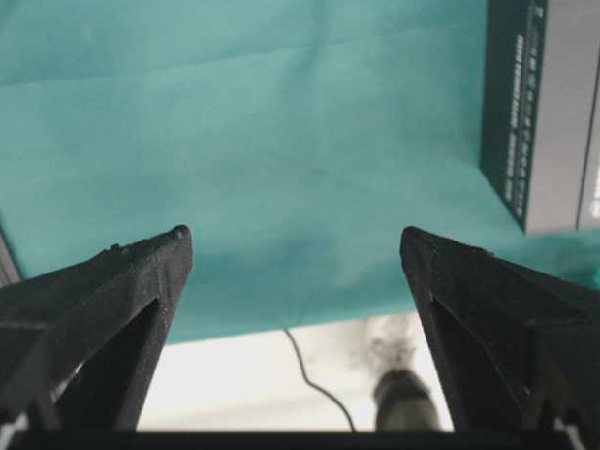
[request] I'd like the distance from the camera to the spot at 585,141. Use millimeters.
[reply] 358 mm
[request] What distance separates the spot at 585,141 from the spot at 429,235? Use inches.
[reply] 10.0 in
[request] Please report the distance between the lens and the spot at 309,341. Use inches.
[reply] 60.2 in
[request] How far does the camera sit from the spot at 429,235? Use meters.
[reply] 0.150 m
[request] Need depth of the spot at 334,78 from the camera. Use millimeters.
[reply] 418 mm
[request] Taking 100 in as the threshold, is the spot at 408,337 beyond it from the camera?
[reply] no
